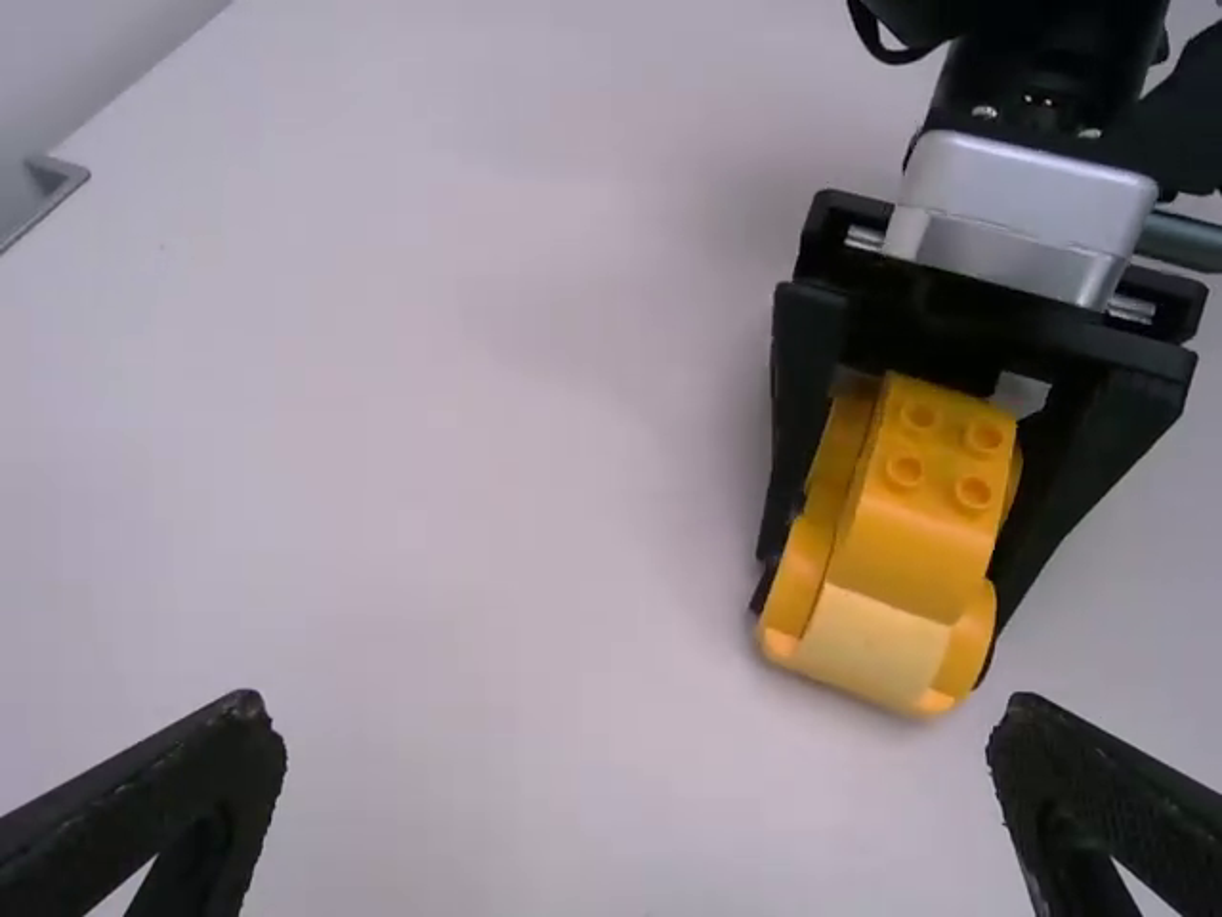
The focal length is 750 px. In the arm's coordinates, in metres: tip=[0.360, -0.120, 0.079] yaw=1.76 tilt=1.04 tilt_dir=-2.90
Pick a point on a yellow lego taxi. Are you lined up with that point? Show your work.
Yellow lego taxi: at (913, 503)
Going straight down, the gripper lands at: (667, 843)
Gap right in the picture ≈ 0.064 m
Gap up in the picture ≈ 0.067 m
Picture right, in the arm's axes = (cos(yaw), sin(yaw)) = (cos(1.76), sin(1.76)) = (-0.188, 0.982)
Picture up, in the arm's axes = (-sin(yaw), cos(yaw)) = (-0.982, -0.188)
Move = gap right × picture right + gap up × picture up = 0.064 × (-0.188, 0.982) + 0.067 × (-0.982, -0.188) = (-0.078, 0.050) m
Target = tip + move = (0.360, -0.120) + (-0.078, 0.050) = (0.282, -0.070) m
Distance to move = √((-0.078)² + 0.050²) = 0.093 m
Lined up (within 0.02 m)? 0.093 ≥ 0.02, so no
